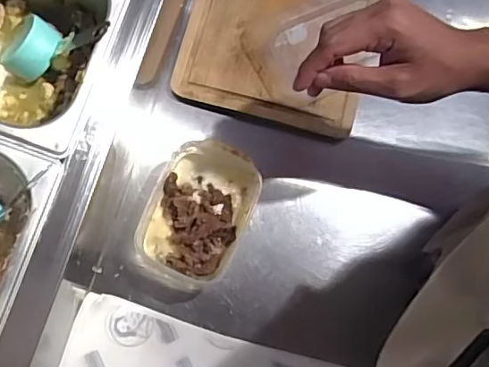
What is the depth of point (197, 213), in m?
0.513
